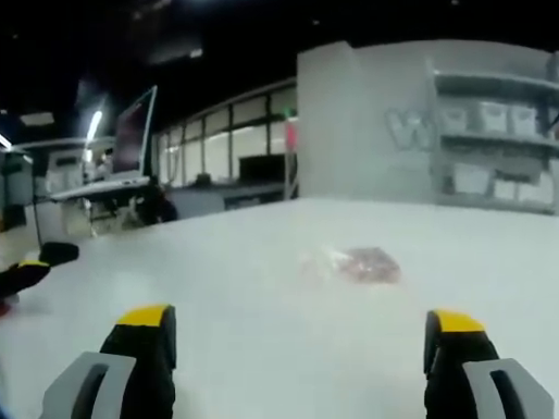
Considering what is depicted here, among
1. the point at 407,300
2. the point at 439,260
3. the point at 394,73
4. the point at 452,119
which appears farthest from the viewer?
the point at 394,73

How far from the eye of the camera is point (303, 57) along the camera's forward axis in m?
2.640

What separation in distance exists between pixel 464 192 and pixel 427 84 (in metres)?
1.292

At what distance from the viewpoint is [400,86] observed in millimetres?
2110

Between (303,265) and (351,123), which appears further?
(351,123)

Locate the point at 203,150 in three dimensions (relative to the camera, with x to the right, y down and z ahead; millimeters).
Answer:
(-1681, -1285, 4782)

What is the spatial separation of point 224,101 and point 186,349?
15.424 ft

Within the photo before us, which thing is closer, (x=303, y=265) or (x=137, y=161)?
(x=303, y=265)

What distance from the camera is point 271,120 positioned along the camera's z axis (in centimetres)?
373.2

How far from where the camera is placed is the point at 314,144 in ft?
9.077

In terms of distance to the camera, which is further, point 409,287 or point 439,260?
point 439,260

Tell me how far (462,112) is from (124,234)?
7.986 ft

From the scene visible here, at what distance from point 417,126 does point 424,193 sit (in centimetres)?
75.1

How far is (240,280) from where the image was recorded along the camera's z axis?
0.284 meters

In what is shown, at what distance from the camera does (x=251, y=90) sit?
362.0 cm

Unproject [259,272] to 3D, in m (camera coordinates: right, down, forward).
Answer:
(-0.028, 0.087, 0.309)

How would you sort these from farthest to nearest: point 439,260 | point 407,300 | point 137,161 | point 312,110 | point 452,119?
point 312,110 → point 452,119 → point 137,161 → point 439,260 → point 407,300

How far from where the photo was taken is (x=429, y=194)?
211.6 centimetres

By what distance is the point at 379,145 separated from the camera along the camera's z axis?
2.383m

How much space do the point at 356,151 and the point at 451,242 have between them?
2.350 m

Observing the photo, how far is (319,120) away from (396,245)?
259.5 cm

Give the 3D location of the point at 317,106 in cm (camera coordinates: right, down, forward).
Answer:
(46.0, -130.4, 266.9)

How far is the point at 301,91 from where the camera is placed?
2.740 m
